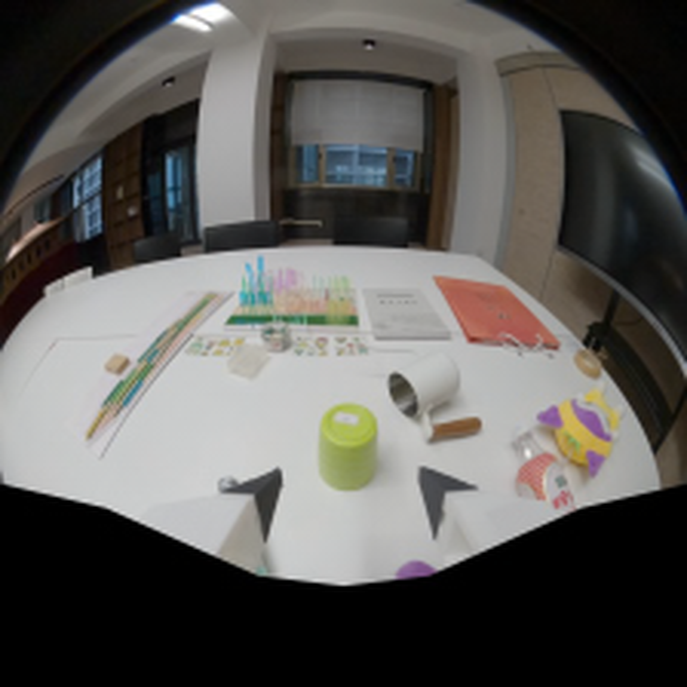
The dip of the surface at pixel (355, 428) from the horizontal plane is 2 deg.
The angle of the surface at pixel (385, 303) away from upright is 89 deg.
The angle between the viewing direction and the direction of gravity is 55 deg.
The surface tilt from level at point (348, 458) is 84 deg.
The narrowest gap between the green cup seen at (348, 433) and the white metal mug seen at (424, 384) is 92 millimeters.
